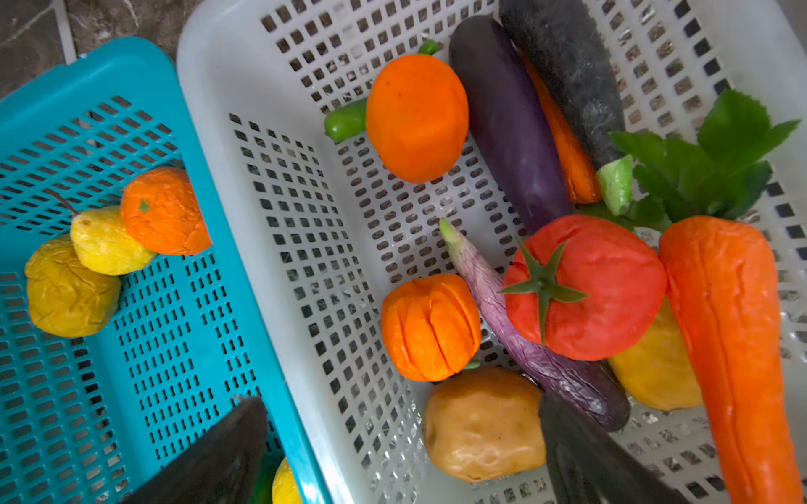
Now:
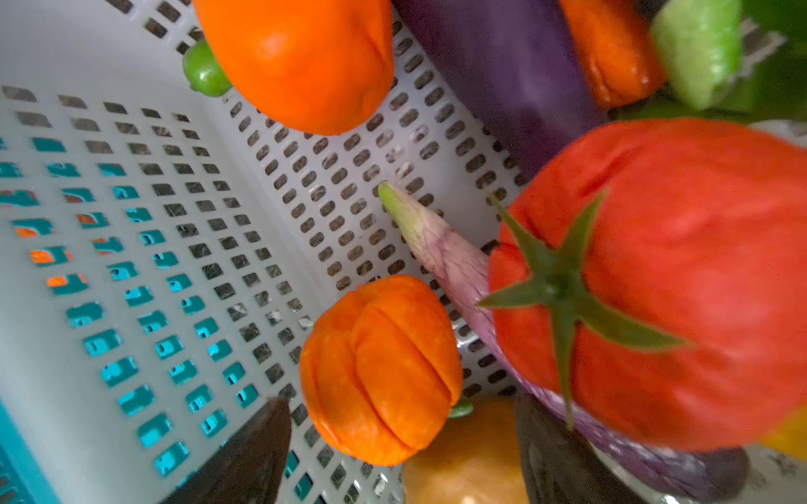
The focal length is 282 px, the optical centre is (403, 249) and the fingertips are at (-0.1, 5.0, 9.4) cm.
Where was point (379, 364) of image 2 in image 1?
[443, 316]
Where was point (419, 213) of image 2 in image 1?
[462, 240]
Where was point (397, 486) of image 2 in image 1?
[421, 412]
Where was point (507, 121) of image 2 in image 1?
[523, 199]
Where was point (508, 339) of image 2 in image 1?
[514, 311]
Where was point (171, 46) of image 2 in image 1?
[319, 106]
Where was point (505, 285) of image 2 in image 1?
[516, 282]
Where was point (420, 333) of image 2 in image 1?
[466, 304]
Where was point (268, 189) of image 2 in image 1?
[354, 206]
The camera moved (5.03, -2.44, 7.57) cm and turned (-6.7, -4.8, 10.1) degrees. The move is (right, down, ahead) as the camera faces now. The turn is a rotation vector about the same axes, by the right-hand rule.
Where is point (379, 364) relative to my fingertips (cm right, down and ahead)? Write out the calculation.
Same point in image 1: (443, 316)
Lens distortion: small
Without the rotation = (443, 316) rotated by (6.7, 4.8, -10.1) degrees = (475, 273)
Parallax in x = 475 - 379 = 96 px
Pixels from centre = 475 - 403 = 72 px
Depth = (focal length × move right - pixels from centre × move ahead) / parallax = (282 × 5.03 - 72 × 7.57) / 96 = (1418.46 - 545.04) / 96 = 873.42 / 96 = 9.1 cm
Right of the camera ≈ -0.8 cm
Down from the camera ≈ 3.5 cm
From the fingertips = (right, down, depth) - fingertips = (-0.8, 3.5, 9.1) - (-0.1, 5.0, 9.4) = (-0.7, -1.5, -0.3) cm
Would the fingertips close on that exact spot? maybe
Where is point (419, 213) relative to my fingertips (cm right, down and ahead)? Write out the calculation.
Same point in image 1: (462, 240)
Lens distortion: small
Without the rotation = (462, 240) rotated by (6.7, 4.8, -10.1) degrees = (482, 194)
Parallax in x = 482 - 419 = 63 px
Pixels from centre = 482 - 403 = 79 px
Depth = (focal length × move right - pixels from centre × move ahead) / parallax = (282 × 5.03 - 79 × 7.57) / 63 = (1418.46 - 598.03) / 63 = 820.43 / 63 = 13.0 cm
Right of the camera ≈ 0.7 cm
Down from the camera ≈ -1.5 cm
From the fingertips = (right, down, depth) - fingertips = (0.7, -1.5, 13.0) - (-0.1, 5.0, 9.4) = (0.8, -6.5, 3.6) cm
Would the fingertips close on that exact spot? no
